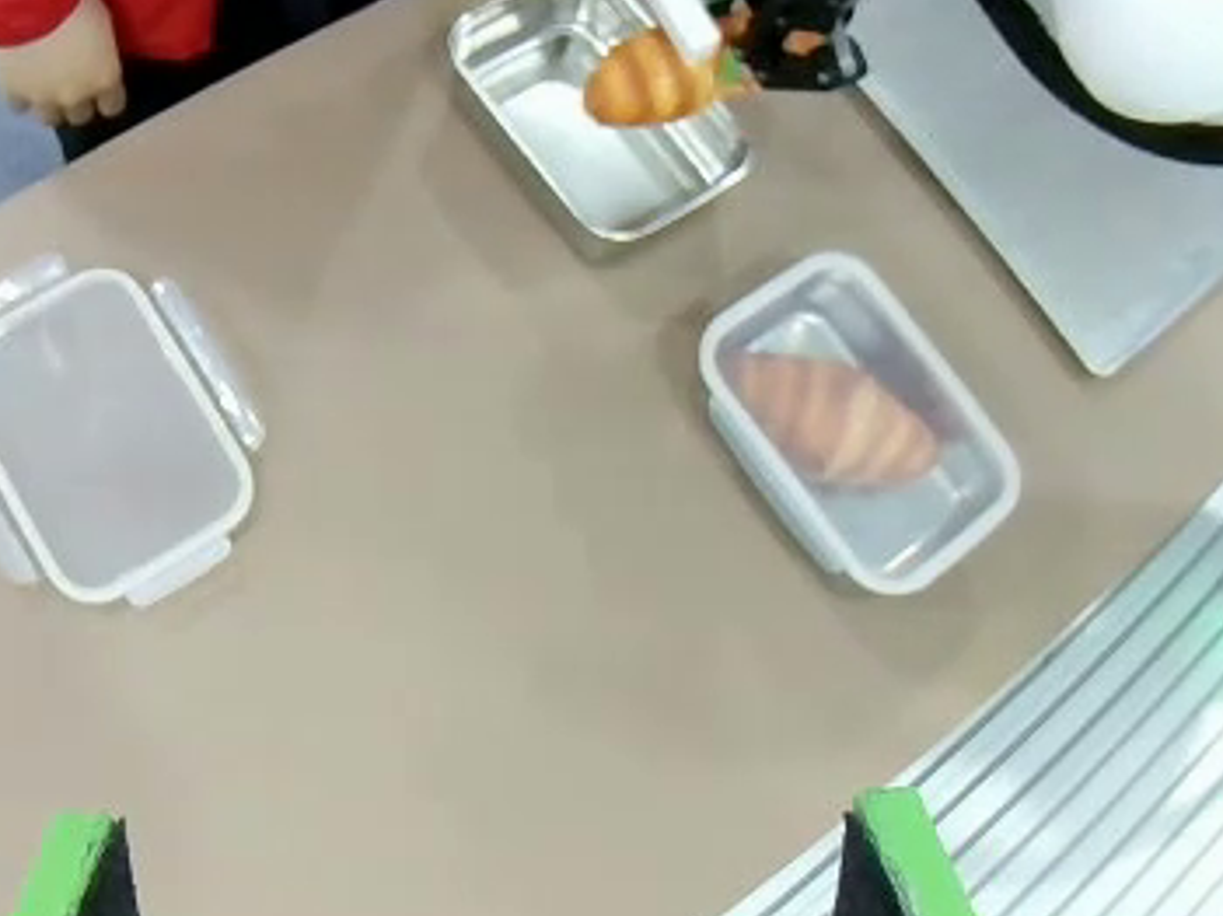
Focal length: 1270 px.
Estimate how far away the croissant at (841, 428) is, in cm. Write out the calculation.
Actual size ~ 11.9 cm
Edges: (754, 355), (904, 481)
Size in pixels = sqrt((904 - 754)**2 + (481 - 355)**2) = 196 px
Distance = focal length * actual size / size in pixels = 1270 * 11.9 / 196 = 77.1 cm
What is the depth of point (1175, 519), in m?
0.770
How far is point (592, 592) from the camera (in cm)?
71.5
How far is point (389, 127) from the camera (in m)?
0.784
